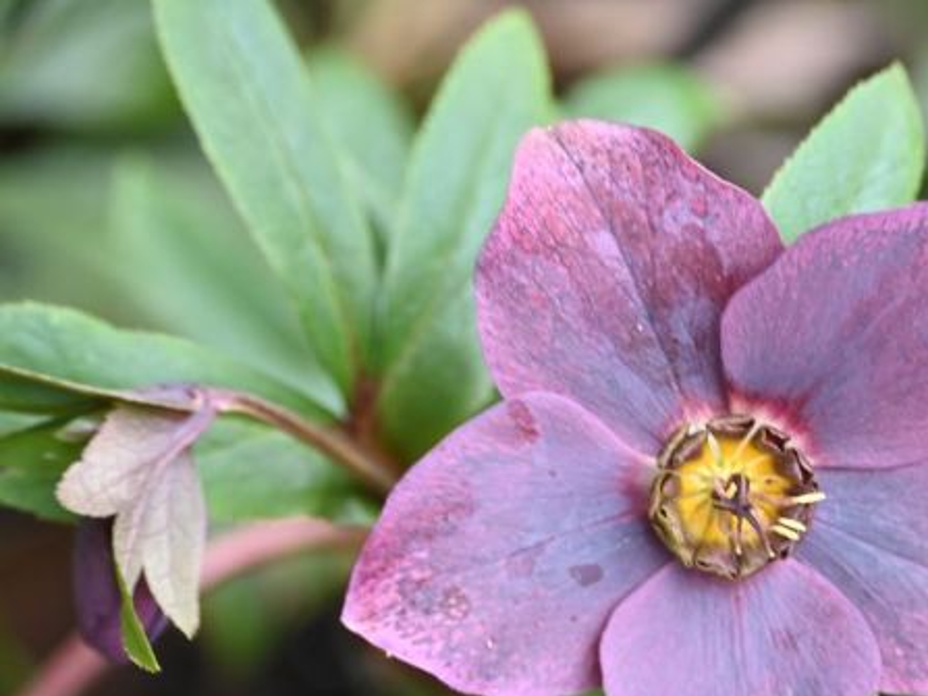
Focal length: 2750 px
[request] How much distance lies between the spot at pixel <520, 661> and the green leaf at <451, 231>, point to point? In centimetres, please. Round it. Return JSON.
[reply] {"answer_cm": 7}
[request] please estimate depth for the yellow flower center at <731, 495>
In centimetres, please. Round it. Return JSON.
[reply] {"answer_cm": 26}
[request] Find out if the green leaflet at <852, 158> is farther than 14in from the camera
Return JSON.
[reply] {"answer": false}
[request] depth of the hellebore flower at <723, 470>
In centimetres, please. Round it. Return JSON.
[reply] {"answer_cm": 26}
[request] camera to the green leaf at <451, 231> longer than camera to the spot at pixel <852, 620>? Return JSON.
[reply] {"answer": true}
